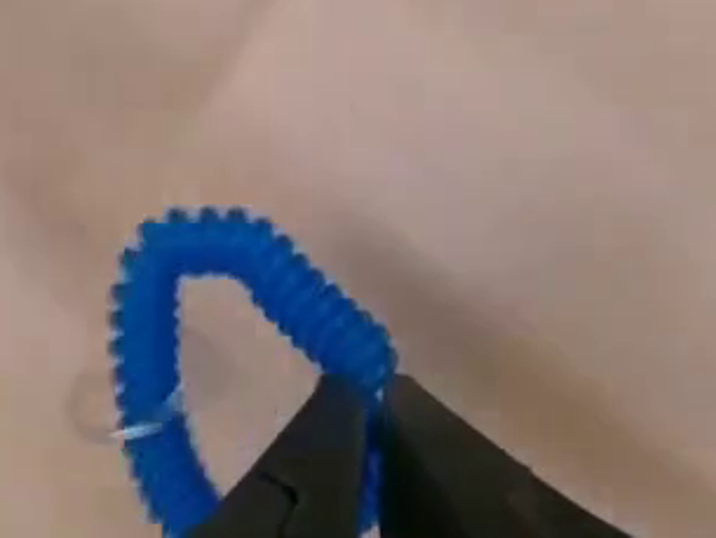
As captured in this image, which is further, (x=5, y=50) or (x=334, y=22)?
(x=5, y=50)

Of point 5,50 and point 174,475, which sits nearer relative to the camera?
point 174,475

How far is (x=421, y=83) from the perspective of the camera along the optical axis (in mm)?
149

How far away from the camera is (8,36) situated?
17.5 cm

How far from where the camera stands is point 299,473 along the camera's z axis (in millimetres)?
73

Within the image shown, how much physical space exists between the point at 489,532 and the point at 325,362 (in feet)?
0.170

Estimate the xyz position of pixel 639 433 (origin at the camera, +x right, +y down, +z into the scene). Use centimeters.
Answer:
(5.1, 3.0, 14.0)

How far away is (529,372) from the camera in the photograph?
0.145 meters

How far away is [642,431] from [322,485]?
0.088 m

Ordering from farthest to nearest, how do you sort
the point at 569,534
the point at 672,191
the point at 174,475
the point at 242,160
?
the point at 242,160, the point at 672,191, the point at 174,475, the point at 569,534

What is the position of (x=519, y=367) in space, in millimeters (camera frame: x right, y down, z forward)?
(30, 19, 146)

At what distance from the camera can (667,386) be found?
0.139 metres

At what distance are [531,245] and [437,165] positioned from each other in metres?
0.023

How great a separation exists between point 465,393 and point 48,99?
4.53 inches

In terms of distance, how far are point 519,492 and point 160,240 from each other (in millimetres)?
69

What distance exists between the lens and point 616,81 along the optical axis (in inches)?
5.51

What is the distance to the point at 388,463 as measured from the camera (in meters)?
0.090

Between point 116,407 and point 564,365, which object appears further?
point 116,407

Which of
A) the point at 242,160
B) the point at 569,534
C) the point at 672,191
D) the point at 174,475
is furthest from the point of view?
the point at 242,160

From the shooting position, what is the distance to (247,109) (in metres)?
0.159

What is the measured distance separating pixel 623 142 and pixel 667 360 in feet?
0.131

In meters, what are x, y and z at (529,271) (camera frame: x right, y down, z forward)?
(0.032, 0.000, 0.145)

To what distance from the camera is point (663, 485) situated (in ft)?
0.458
